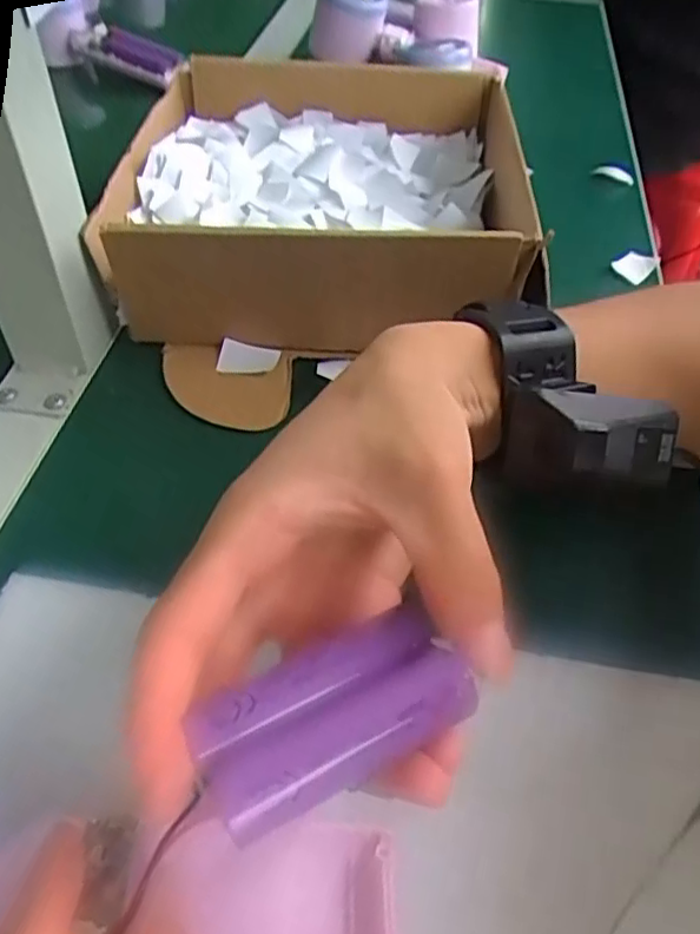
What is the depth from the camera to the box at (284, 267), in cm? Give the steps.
Edges: (89, 217), (542, 244)
Real size across the line of sight ~ 26.4 cm
Size in pixels = sqrt((542 - 89)**2 + (244 - 217)**2) = 454 px
Focal length ~ 730 px
Depth = focal length * real size / size in pixels = 730 * 26.4 / 454 = 42.4 cm
